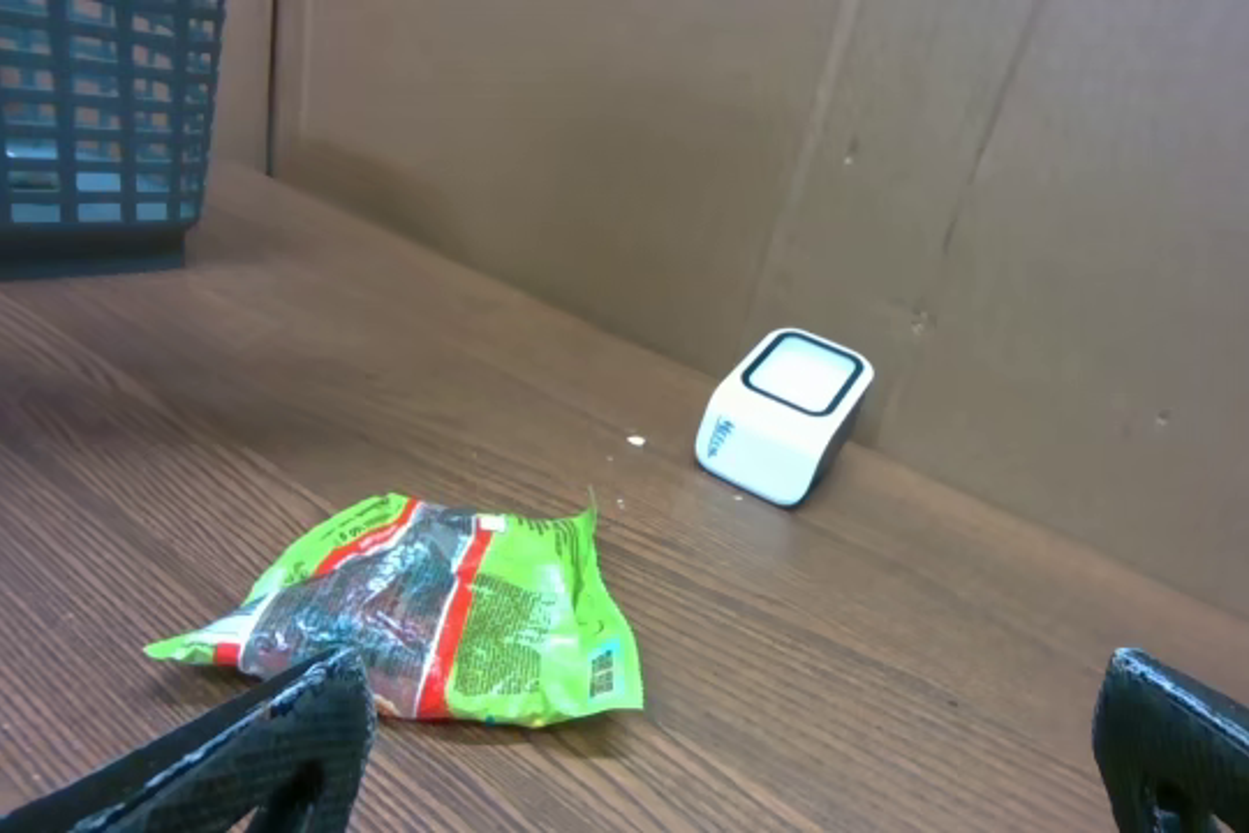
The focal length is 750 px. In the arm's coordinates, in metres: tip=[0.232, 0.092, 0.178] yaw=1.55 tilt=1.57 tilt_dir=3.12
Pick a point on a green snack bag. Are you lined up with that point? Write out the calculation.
Green snack bag: at (466, 600)
Going straight down, the gripper lands: below the picture
Error right in the picture ≈ -0.074 m
Error up in the picture ≈ 0.181 m
Picture right, in the arm's axes = (cos(yaw), sin(yaw)) = (cos(1.55), sin(1.55)) = (0.021, 1.000)
Picture up, in the arm's axes = (-sin(yaw), cos(yaw)) = (-1.000, 0.021)
Move = error right × picture right + error up × picture up = -0.074 × (0.021, 1.000) + 0.181 × (-1.000, 0.021) = (-0.183, -0.070) m
New position = tip + move = (0.232, 0.092) + (-0.183, -0.070) = (0.049, 0.022) m
Distance to move = √((-0.183)² + (-0.070)²) = 0.196 m
Lined up (within 0.02 m)? 0.196 ≥ 0.02, so no
